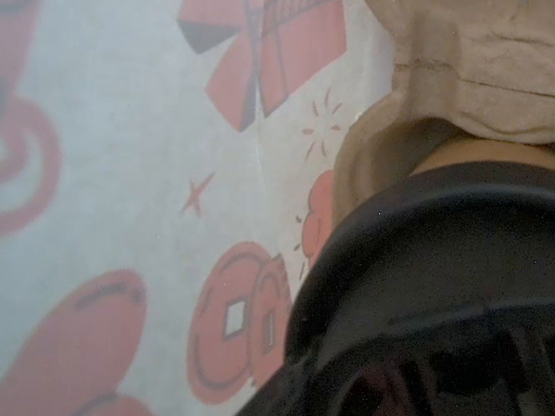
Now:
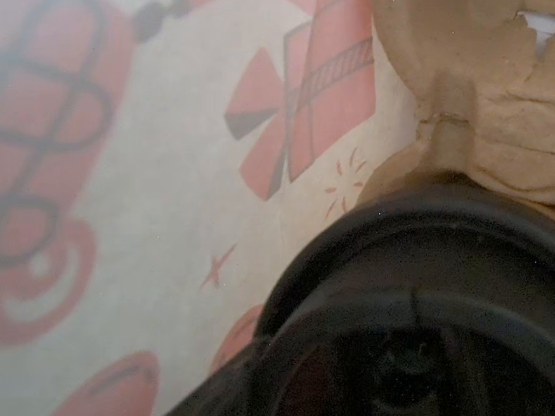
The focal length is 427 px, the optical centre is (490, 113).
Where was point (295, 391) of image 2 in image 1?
moved
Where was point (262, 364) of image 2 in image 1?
on the gripper
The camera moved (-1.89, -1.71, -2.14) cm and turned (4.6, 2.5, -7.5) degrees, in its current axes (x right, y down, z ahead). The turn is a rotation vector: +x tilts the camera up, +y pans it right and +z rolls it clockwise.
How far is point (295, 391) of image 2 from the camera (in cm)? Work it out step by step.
Same point in image 1: it moved, so can't triangulate
Depth by eye ≈ 8.3 cm
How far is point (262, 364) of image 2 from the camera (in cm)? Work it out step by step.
Same point in image 1: it moves with the camera, so can't triangulate
Depth by eye ≈ 8.1 cm
